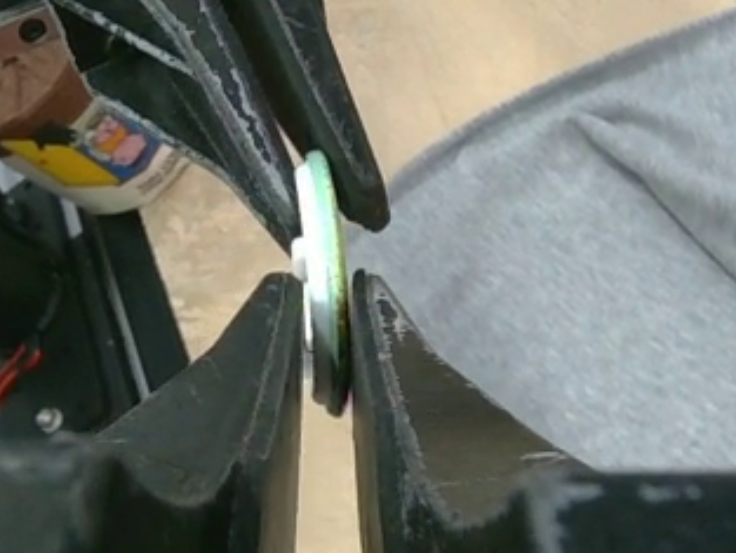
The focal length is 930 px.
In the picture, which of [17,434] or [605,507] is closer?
[605,507]

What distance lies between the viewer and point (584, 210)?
42.4 cm

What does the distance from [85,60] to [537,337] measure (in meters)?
0.27

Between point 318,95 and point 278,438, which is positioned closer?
point 278,438

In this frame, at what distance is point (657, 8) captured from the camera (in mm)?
449

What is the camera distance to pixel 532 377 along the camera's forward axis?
409 mm

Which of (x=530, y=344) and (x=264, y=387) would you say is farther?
(x=530, y=344)

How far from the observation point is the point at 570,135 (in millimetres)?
435

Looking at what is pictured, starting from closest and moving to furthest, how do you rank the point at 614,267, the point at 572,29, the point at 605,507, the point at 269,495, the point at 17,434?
the point at 605,507
the point at 269,495
the point at 614,267
the point at 572,29
the point at 17,434

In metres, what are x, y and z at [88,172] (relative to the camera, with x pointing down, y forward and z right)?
(-0.060, 0.527, -0.162)

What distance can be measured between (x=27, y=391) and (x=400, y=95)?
27.5 cm

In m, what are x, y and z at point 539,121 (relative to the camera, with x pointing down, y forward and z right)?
(-0.075, 0.445, 0.083)

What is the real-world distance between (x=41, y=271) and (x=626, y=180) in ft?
1.10

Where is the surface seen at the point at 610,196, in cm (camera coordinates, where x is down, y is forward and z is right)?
(-3.7, 42.1, 10.9)

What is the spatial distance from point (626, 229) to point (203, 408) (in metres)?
0.35

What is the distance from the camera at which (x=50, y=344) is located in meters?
0.54

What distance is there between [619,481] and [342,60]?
51.9 cm

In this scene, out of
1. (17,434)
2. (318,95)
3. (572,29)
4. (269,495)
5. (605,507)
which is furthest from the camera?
(17,434)

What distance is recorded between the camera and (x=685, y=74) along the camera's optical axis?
426mm

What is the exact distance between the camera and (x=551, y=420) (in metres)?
0.40

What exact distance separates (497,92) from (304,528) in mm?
234

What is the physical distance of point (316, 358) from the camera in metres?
0.14

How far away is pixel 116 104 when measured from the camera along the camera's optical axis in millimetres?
187
